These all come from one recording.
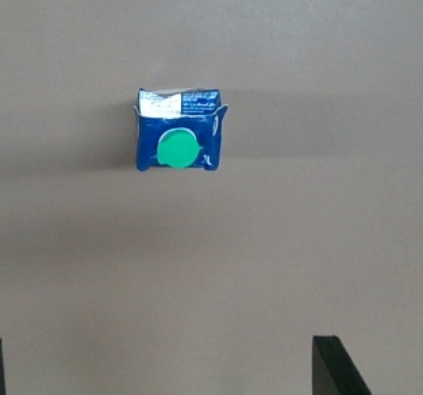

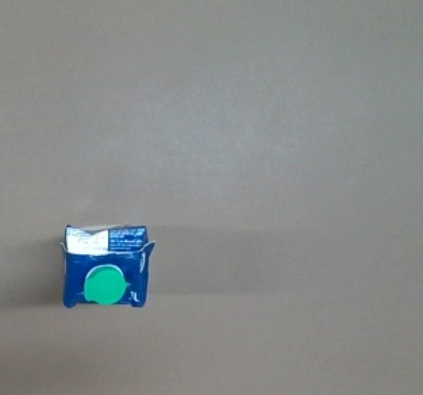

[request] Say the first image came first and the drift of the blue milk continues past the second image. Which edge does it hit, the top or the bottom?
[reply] the bottom
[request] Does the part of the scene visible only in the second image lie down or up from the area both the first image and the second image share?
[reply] up
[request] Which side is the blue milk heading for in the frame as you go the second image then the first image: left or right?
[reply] right
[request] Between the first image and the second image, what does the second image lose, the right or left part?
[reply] left
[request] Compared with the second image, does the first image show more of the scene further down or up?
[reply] down
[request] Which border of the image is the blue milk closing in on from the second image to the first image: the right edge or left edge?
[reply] right edge
